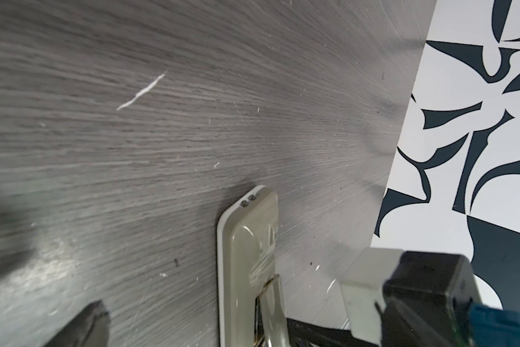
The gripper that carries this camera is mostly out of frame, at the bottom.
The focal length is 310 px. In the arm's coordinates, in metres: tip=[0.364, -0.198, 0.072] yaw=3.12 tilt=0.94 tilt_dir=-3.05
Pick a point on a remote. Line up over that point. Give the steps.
Remote: pixel (243, 263)
Spot straight below the gripper: (118, 243)
Error right in the image ≈ 0.061 m
Error up in the image ≈ -0.042 m
Image right, in the arm's axes = (cos(yaw), sin(yaw)) = (cos(3.12), sin(3.12)) = (-1.000, 0.022)
Image up, in the arm's axes = (-sin(yaw), cos(yaw)) = (-0.022, -1.000)
Move = error right × image right + error up × image up = 0.061 × (-1.000, 0.022) + (-0.042) × (-0.022, -1.000) = (-0.060, 0.043) m
Target = tip + move = (0.364, -0.198) + (-0.060, 0.043) = (0.304, -0.155) m
Distance to move = √((-0.060)² + 0.043²) = 0.074 m
Lined up already (within 0.02 m)? 0.074 ≥ 0.02, so no
